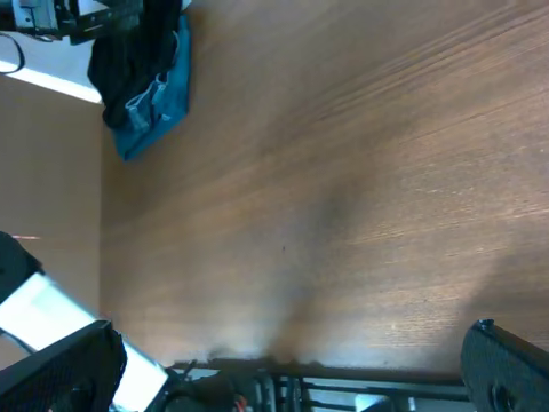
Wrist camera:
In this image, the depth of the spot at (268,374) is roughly 19.4in.
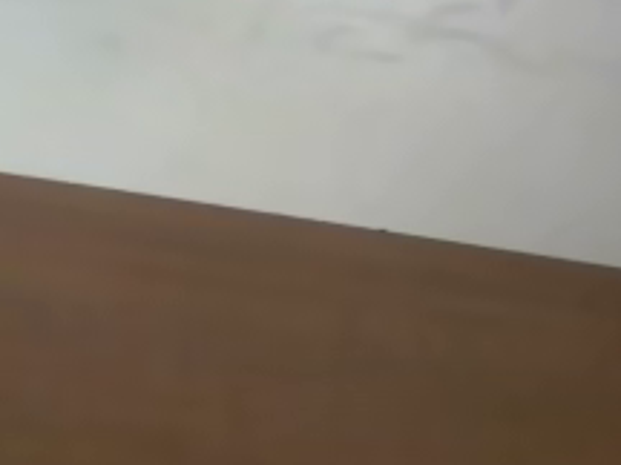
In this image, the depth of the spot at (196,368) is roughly 17.8in.
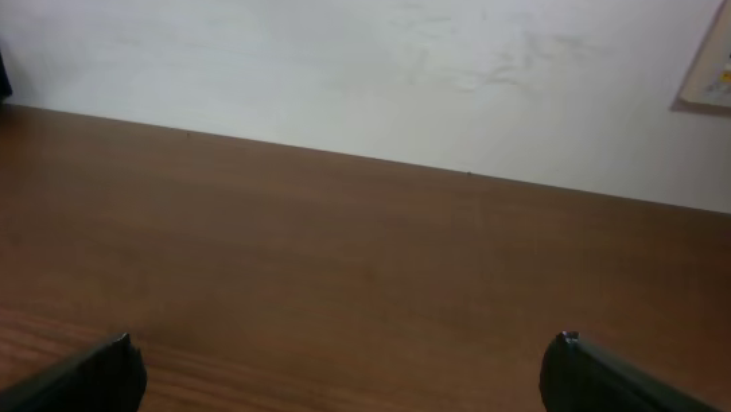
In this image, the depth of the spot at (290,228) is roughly 17.7in.
